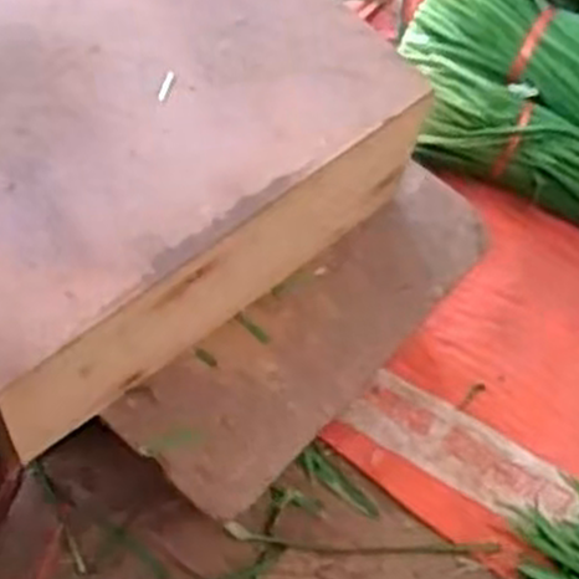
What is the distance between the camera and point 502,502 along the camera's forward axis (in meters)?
0.841

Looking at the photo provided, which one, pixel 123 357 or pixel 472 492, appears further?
pixel 472 492

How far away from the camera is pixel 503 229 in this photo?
0.977 metres

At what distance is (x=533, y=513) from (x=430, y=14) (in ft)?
1.562

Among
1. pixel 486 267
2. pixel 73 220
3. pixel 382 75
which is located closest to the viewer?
pixel 73 220

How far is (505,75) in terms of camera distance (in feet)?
3.213

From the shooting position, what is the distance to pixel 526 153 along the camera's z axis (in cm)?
95.6

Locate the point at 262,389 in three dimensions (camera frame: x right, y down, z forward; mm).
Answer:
(-20, 73, 714)

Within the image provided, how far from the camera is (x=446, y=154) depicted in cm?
97.0

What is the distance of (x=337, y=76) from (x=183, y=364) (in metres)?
0.228

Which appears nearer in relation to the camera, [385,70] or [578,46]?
[385,70]

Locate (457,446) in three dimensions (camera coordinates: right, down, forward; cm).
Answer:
(14.2, 13.5, 85.9)

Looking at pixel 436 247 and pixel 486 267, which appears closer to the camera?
pixel 436 247

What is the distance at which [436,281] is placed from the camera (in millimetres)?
769

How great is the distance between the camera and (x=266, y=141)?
0.664 m

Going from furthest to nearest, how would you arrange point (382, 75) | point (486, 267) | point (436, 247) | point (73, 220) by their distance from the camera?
point (486, 267) → point (436, 247) → point (382, 75) → point (73, 220)

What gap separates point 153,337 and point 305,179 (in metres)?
0.144

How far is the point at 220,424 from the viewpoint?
701 mm

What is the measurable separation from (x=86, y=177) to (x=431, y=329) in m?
0.392

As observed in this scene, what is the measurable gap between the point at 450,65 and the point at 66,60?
1.418ft

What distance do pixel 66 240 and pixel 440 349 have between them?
410 mm

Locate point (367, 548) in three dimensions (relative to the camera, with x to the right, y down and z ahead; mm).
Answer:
(64, 216, 821)

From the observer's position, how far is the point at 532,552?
804 mm
